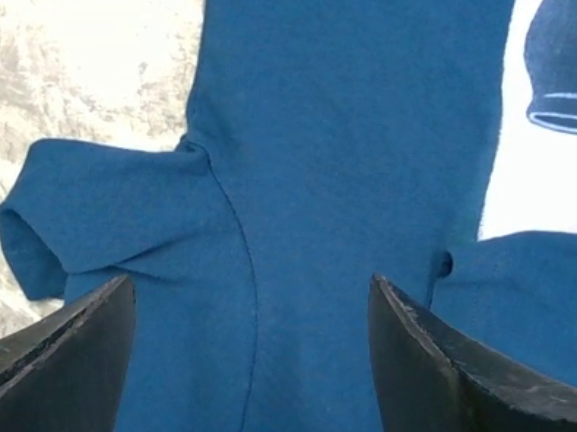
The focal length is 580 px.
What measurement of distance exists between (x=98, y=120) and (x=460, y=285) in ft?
0.529

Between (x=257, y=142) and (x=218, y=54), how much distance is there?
37 millimetres

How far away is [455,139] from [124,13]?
14.1cm

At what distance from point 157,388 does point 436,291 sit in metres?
0.120

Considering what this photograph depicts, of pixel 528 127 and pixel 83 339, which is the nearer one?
pixel 83 339

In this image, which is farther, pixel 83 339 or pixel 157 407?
pixel 157 407

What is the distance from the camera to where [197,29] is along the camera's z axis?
8.95 inches

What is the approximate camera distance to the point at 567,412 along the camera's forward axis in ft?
0.208

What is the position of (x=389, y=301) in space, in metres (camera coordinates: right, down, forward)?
(0.021, 0.018, 0.123)

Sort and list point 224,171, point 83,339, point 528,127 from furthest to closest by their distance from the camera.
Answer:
point 528,127 → point 224,171 → point 83,339

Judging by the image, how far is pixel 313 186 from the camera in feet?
0.746

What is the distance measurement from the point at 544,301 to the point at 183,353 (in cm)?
15.0

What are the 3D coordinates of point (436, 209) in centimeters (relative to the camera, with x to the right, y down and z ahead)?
(6.0, -0.3, 23.6)

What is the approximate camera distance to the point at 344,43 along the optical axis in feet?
0.745

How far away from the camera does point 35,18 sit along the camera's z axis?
0.222m

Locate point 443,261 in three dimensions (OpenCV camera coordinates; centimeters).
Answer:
(6.3, 1.9, 23.8)

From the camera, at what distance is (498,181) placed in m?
0.240

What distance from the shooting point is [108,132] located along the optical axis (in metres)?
0.227

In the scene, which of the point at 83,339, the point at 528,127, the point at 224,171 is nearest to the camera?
the point at 83,339

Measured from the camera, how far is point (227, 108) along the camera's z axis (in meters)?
0.219

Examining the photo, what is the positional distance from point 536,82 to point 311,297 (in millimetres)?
127

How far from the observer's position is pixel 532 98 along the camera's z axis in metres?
0.238
